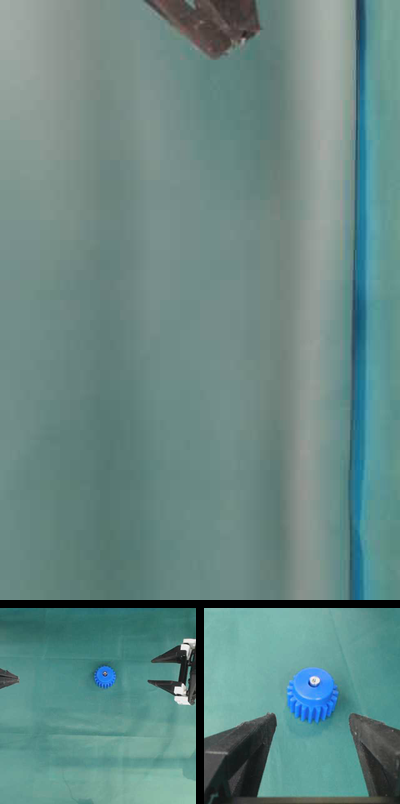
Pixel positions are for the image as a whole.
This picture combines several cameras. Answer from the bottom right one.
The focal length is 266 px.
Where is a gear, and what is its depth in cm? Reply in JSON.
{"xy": [313, 695], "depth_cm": 31.0}
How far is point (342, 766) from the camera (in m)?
0.315
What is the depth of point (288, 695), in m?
0.326
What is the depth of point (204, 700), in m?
0.346
